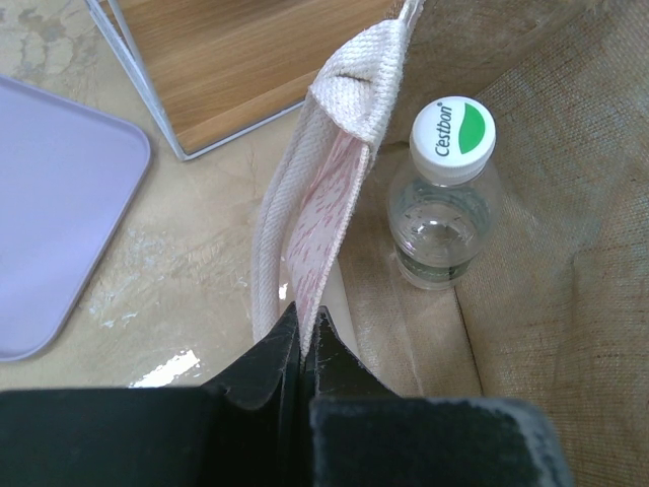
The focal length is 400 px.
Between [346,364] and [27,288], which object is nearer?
[346,364]

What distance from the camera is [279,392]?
80mm

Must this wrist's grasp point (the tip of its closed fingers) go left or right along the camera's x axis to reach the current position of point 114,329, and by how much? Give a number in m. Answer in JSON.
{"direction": "left", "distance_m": 0.169}

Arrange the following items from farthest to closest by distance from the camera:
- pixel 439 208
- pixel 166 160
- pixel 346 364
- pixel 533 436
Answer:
pixel 166 160 > pixel 439 208 > pixel 346 364 > pixel 533 436

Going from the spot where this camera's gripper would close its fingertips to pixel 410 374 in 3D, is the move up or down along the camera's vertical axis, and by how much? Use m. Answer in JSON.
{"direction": "down", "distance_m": 0.085}

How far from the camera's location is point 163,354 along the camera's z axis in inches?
12.61

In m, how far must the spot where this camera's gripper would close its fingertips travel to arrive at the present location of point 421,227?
0.099

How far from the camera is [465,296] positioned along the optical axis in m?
0.344

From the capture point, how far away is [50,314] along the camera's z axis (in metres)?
0.314

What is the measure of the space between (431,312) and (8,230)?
36.8 centimetres

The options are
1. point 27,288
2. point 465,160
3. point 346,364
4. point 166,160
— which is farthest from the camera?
point 166,160

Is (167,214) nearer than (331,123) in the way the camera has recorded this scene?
No

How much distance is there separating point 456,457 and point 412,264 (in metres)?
0.244

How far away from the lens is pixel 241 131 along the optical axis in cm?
38.1

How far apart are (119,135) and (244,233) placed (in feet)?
0.493

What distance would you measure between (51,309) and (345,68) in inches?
12.75

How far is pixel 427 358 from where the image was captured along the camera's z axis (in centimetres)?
34.2

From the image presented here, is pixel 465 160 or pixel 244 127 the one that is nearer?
pixel 465 160

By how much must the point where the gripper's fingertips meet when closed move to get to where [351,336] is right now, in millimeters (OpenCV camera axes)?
(25, 52, 190)

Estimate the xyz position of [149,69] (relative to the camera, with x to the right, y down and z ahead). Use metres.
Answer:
(-0.176, -0.171, 0.379)

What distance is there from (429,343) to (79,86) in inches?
16.03

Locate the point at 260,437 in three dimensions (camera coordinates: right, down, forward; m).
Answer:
(-0.011, 0.030, 0.062)

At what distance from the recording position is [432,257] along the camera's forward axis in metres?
0.240

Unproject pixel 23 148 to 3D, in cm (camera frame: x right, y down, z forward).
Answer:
(-27.5, -8.8, 34.9)

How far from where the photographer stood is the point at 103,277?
33.1 cm

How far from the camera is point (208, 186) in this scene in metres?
0.365

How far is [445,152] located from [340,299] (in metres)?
0.214
